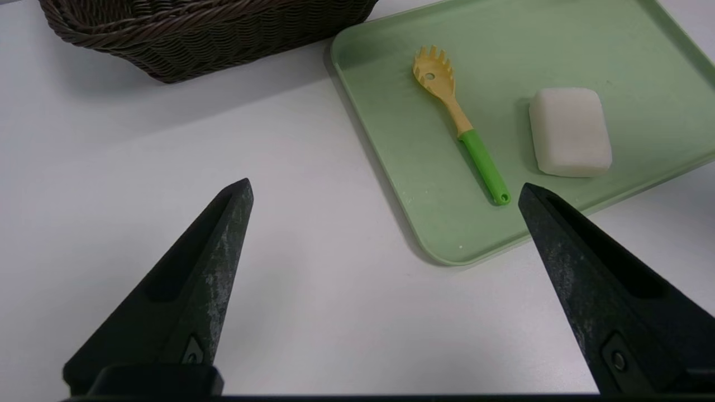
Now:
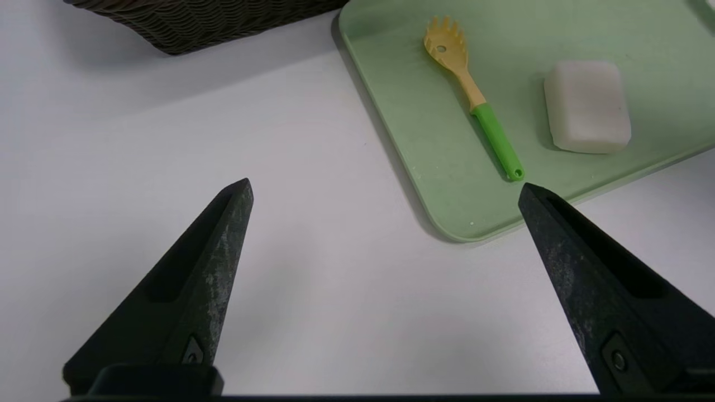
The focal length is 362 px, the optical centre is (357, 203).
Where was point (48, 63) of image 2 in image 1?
[47, 93]
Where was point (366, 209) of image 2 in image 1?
[357, 233]
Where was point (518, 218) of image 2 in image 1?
[505, 239]
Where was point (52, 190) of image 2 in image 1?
[48, 217]
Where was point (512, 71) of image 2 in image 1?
[498, 97]
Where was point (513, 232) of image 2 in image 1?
[500, 255]
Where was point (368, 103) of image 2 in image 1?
[358, 129]
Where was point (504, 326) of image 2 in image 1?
[492, 349]
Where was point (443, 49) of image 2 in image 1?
[432, 76]
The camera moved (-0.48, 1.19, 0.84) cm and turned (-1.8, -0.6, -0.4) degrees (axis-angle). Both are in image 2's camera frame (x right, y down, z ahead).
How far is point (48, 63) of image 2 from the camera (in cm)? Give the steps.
Match in image 1: (47, 93)
Lens distortion: small
With the camera's turn undone = (47, 93) rotated by (1.8, 0.6, 0.4) degrees = (51, 79)
Parallax in y = 79 - 63 = 16 px
Pixels from centre = 79 - 203 = -124 px
Depth = (focal length * move down - pixels from centre * move ahead) / parallax = (362 * 1.19 - (-124) * 0.84) / 16 = (430.78 - (-104.16)) / 16 = 534.94 / 16 = 33.4 cm
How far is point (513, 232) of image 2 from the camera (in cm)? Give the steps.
Match in image 1: (500, 255)
Lens distortion: small
With the camera's turn undone = (500, 255) rotated by (1.8, 0.6, 0.4) degrees = (503, 245)
Parallax in y = 245 - 232 = 13 px
Pixels from centre = 245 - 203 = 42 px
Depth = (focal length * move down - pixels from centre * move ahead) / parallax = (362 * 1.19 - 42 * 0.84) / 13 = (430.78 - 35.28) / 13 = 395.5 / 13 = 30.4 cm
